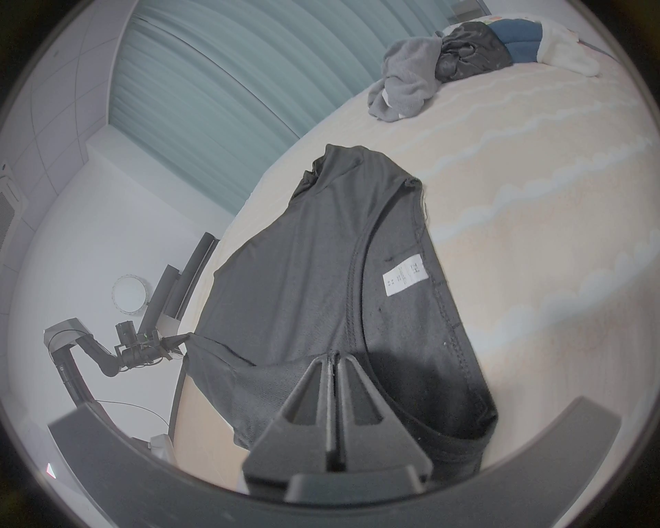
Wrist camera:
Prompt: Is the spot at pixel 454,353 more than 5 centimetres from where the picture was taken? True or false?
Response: true

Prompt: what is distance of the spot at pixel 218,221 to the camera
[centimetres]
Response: 229.7 centimetres

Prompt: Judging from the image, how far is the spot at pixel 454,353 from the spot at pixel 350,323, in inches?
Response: 2.9 inches

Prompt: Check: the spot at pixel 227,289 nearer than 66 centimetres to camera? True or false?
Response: true

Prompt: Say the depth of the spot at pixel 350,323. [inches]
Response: 5.0 inches

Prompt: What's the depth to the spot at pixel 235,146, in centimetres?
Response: 151.8 centimetres

